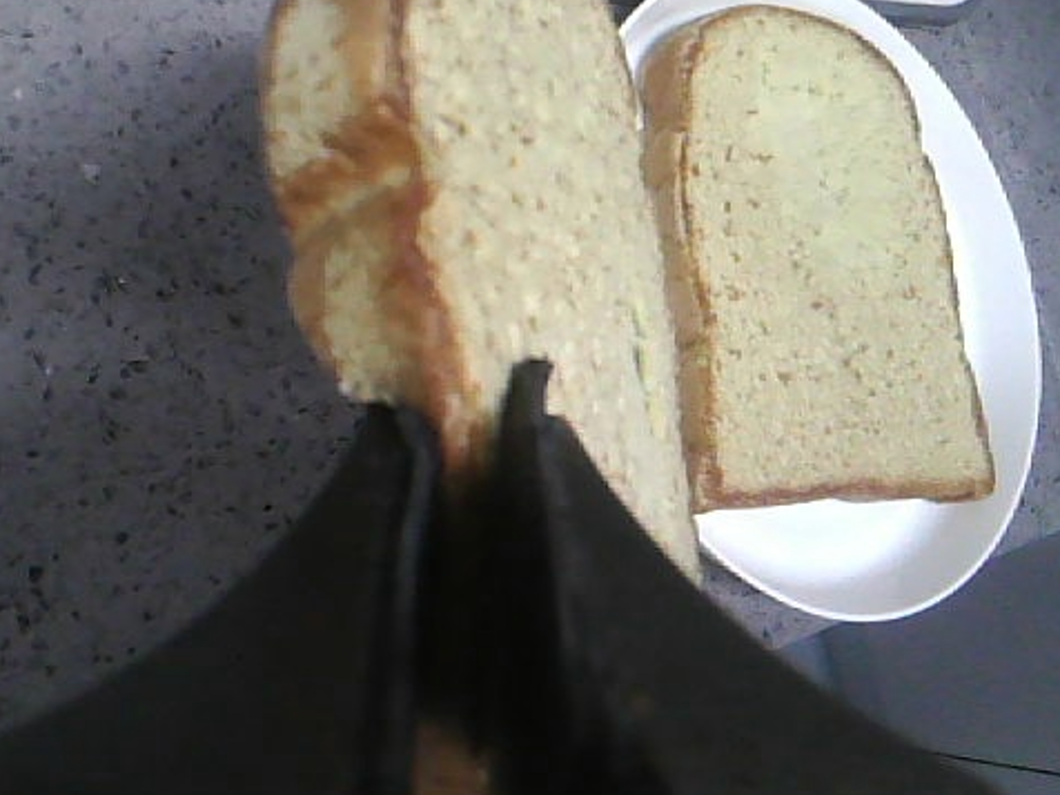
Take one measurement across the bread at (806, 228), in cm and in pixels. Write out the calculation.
Actual size ~ 13.9 cm
Edges: (775, 8), (844, 497)
Size in the image = sqrt((844 - 775)**2 + (497 - 8)**2) = 494 px
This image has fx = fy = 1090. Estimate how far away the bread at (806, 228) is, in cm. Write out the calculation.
Depth = focal length * actual size / size in the image = 1090 * 13.9 / 494 = 30.7 cm
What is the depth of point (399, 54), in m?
0.119
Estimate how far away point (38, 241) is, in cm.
21.5
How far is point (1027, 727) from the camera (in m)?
1.076
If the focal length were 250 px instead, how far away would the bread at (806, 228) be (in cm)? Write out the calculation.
Depth = focal length * actual size / size in the image = 250 * 13.9 / 494 = 7.0 cm
